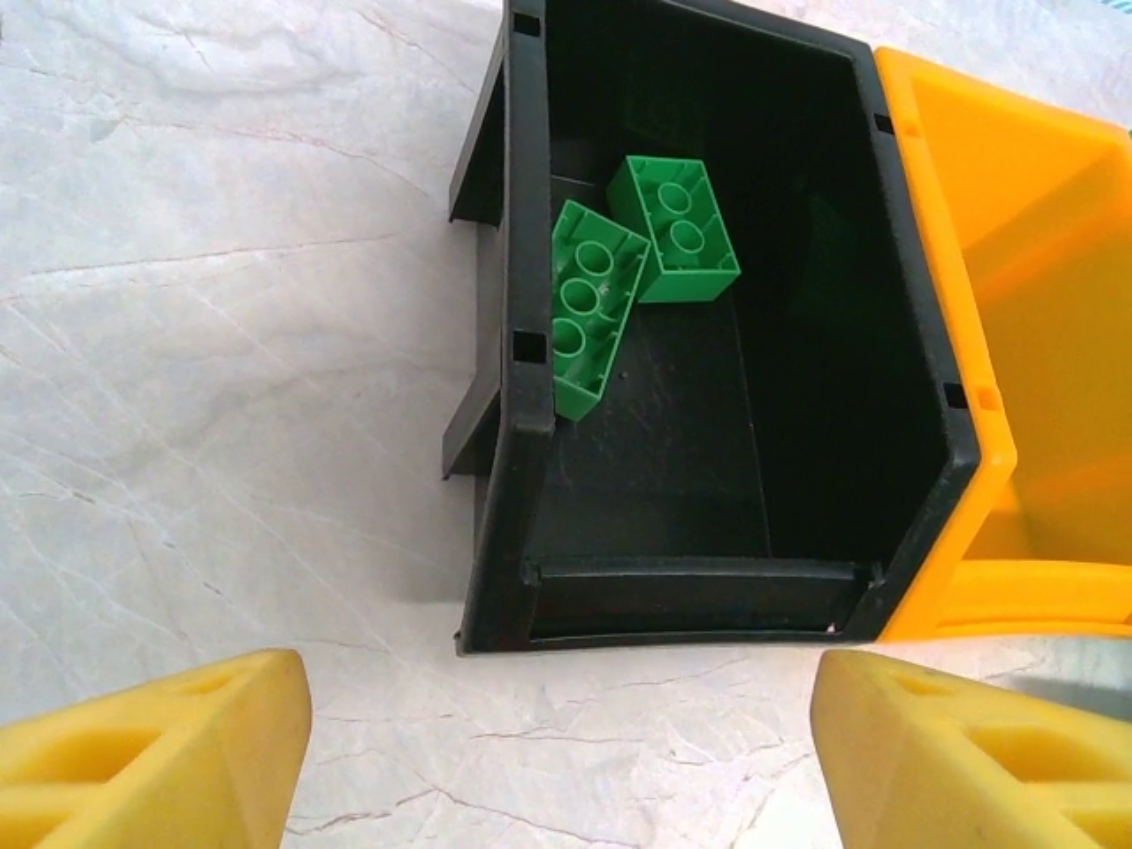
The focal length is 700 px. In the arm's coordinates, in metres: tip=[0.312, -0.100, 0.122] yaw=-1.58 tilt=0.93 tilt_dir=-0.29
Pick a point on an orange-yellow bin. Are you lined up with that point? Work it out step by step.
Orange-yellow bin: pixel (1019, 184)
Going straight down, the gripper lands at: (422, 715)
Gap right in the image ≈ 0.207 m
Gap up in the image ≈ 0.189 m
Image right, in the arm's axes = (cos(yaw), sin(yaw)) = (cos(-1.58), sin(-1.58)) = (-0.009, -1.000)
Image up, in the arm's axes = (-sin(yaw), cos(yaw)) = (1.000, -0.009)
Move = gap right × image right + gap up × image up = 0.207 × (-0.009, -1.000) + 0.189 × (1.000, -0.009) = (0.187, -0.209) m
Goal = tip + move = (0.312, -0.100) + (0.187, -0.209) = (0.499, -0.309) m
Length of the move = √(0.187² + (-0.209)²) = 0.280 m
Lined up (within 0.02 m)? 0.280 ≥ 0.02, so no
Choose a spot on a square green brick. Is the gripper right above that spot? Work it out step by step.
Square green brick: pixel (662, 198)
Going straight down, the gripper lands at: (422, 715)
Gap right in the image ≈ 0.067 m
Gap up in the image ≈ 0.169 m
Image right, in the arm's axes = (cos(yaw), sin(yaw)) = (cos(-1.58), sin(-1.58)) = (-0.009, -1.000)
Image up, in the arm's axes = (-sin(yaw), cos(yaw)) = (1.000, -0.009)
Move = gap right × image right + gap up × image up = 0.067 × (-0.009, -1.000) + 0.169 × (1.000, -0.009) = (0.168, -0.069) m
Goal = tip + move = (0.312, -0.100) + (0.168, -0.069) = (0.480, -0.169) m
Length of the move = √(0.168² + (-0.069)²) = 0.182 m
Lined up (within 0.02 m)? 0.182 ≥ 0.02, so no
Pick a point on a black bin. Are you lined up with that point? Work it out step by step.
Black bin: pixel (772, 464)
Going straight down, the gripper lands at: (422, 715)
Gap right in the image ≈ 0.109 m
Gap up in the image ≈ 0.078 m
Image right, in the arm's axes = (cos(yaw), sin(yaw)) = (cos(-1.58), sin(-1.58)) = (-0.009, -1.000)
Image up, in the arm's axes = (-sin(yaw), cos(yaw)) = (1.000, -0.009)
Move = gap right × image right + gap up × image up = 0.109 × (-0.009, -1.000) + 0.078 × (1.000, -0.009) = (0.077, -0.110) m
Goal = tip + move = (0.312, -0.100) + (0.077, -0.110) = (0.389, -0.210) m
Length of the move = √(0.077² + (-0.110)²) = 0.134 m
Lined up (within 0.02 m)? 0.134 ≥ 0.02, so no
